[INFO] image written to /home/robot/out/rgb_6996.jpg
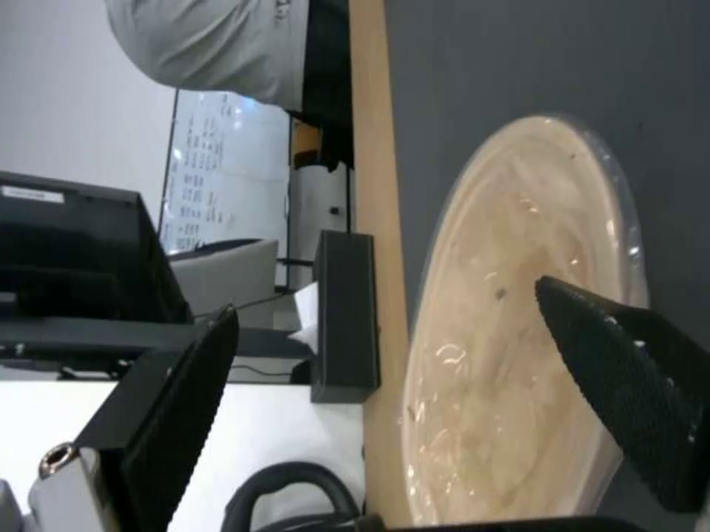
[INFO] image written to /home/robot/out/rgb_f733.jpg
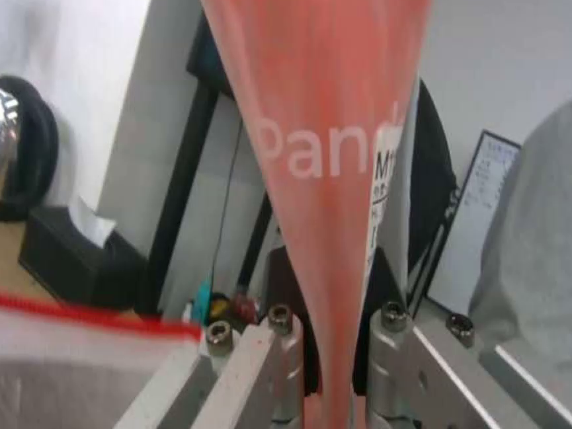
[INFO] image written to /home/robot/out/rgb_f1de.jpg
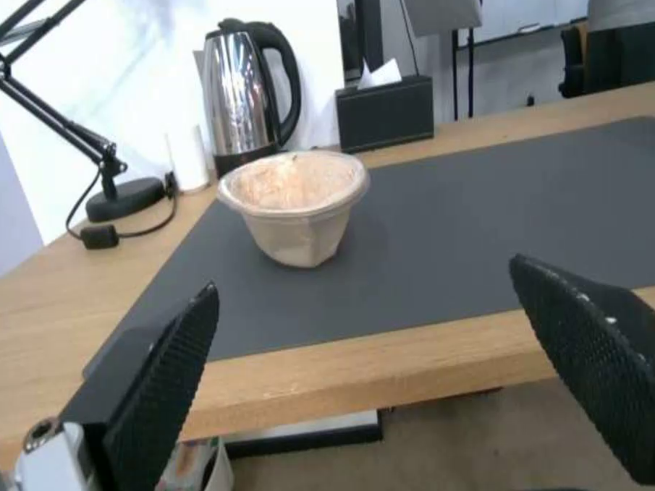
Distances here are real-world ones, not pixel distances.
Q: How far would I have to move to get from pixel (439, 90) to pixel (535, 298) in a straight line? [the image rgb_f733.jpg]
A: 81.9 in.
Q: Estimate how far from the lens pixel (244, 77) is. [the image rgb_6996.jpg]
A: 45.7 in.
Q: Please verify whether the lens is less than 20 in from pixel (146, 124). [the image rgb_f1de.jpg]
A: Nope.
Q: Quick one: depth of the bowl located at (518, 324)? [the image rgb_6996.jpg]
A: 8.8 in.
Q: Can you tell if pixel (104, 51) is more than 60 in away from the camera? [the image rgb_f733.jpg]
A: Nope.
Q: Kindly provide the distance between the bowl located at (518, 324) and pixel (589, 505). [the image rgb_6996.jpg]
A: 3.8 in.
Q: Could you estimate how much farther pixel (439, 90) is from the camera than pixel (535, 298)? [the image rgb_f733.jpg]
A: 70.4 in.
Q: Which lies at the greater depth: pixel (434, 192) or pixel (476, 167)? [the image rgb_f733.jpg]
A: Pixel (476, 167).
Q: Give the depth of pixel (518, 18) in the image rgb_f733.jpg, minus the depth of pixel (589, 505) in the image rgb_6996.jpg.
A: 77.1 in.
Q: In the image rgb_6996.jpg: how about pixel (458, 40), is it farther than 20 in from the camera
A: Nope.
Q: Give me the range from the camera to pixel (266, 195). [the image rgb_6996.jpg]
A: 112.3 in.
